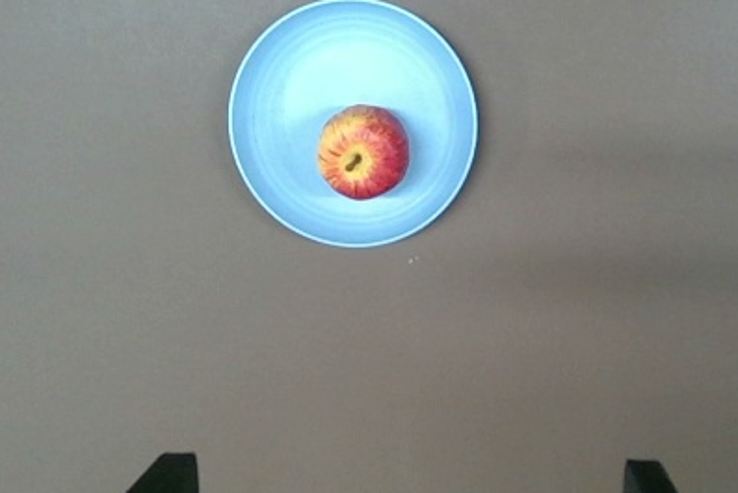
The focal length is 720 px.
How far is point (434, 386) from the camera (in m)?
0.653
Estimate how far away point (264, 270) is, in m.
0.630
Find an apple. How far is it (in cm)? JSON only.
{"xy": [365, 149], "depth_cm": 54.2}
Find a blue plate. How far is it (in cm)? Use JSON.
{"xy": [296, 112], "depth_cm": 59.4}
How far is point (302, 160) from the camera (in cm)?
60.3
